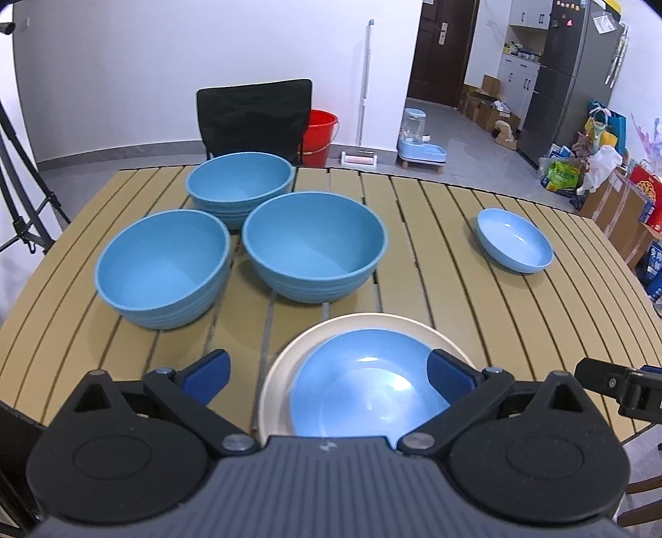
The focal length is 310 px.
Depth of point [169, 130] from the viewer?
1) 162 centimetres
2) 98 centimetres
=> 1
Depth to point [130, 328], please.
1) 45 centimetres
2) 29 centimetres
=> 2
Range to point [372, 207]?
1) 82 centimetres
2) 49 centimetres
=> 2
Let me know the depth of point [329, 35].
1) 67 centimetres
2) 123 centimetres
=> 2
What's the camera depth reading for point [586, 204]?
1) 293 centimetres
2) 1028 centimetres
3) 156 centimetres
4) 548 centimetres
=> 3
